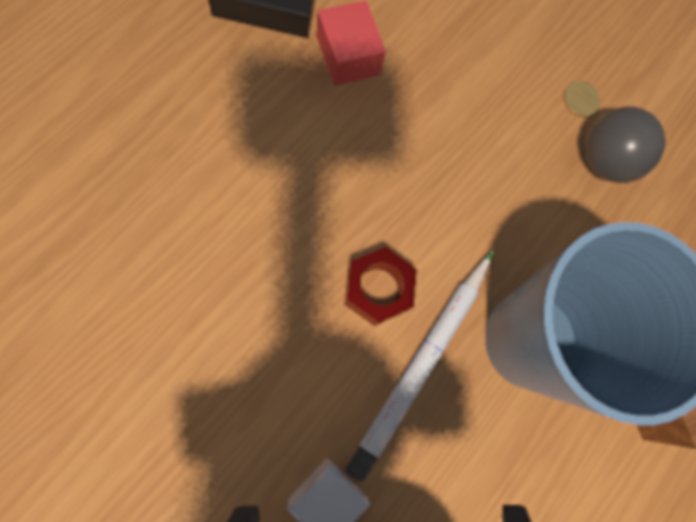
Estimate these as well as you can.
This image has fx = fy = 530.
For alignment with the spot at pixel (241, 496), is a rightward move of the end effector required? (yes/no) no
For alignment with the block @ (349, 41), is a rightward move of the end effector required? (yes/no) no
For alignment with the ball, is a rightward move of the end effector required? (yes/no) yes
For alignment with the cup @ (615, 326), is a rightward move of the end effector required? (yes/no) yes
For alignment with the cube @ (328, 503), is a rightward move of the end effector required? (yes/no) no
